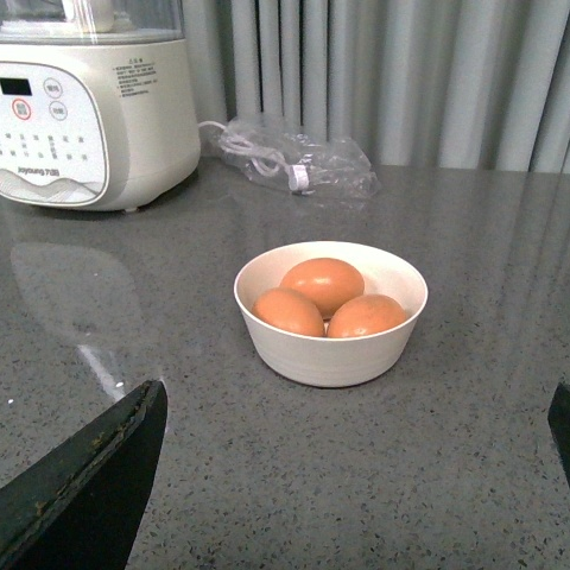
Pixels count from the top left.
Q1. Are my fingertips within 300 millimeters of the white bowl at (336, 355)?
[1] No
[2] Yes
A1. [2]

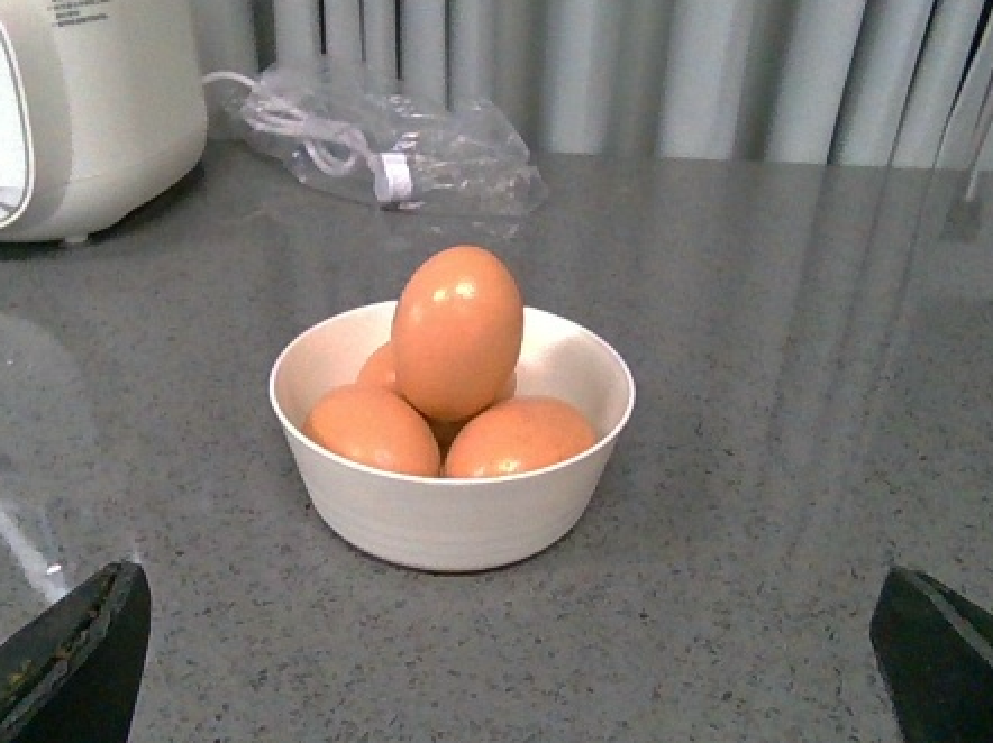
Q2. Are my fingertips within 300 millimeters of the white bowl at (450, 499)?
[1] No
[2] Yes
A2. [2]

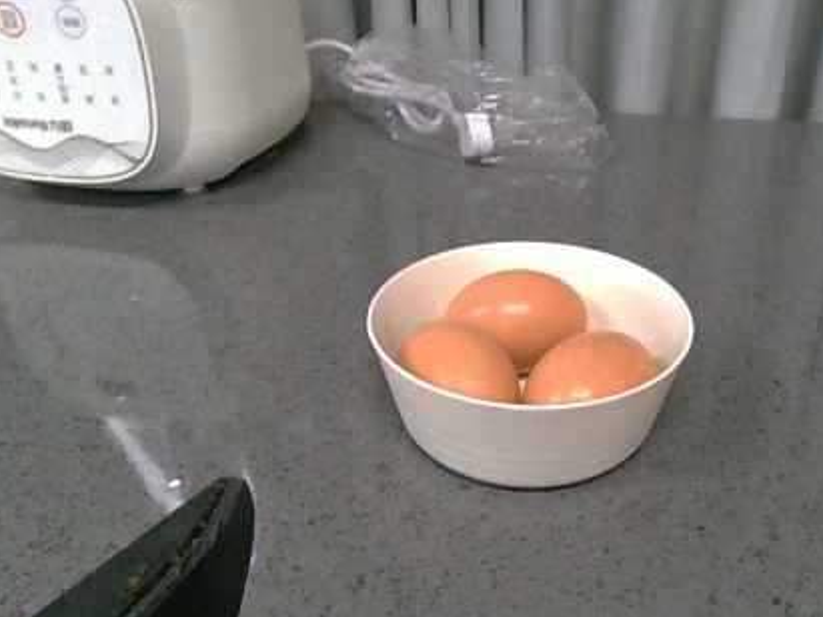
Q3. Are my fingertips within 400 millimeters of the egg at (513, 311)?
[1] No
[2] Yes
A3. [2]

